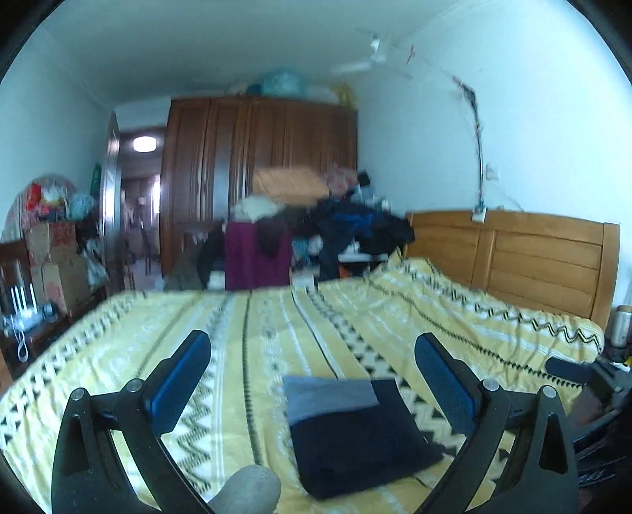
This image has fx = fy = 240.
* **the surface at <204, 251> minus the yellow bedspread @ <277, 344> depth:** 0.89 meters
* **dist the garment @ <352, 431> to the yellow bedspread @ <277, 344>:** 0.47 meters
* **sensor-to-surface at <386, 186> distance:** 1.88 meters
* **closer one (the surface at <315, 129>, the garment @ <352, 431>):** the garment @ <352, 431>
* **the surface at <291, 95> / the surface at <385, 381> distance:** 2.38 meters
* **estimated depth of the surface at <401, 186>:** 1.70 meters
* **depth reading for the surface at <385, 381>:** 0.56 meters
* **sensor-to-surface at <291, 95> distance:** 1.92 meters
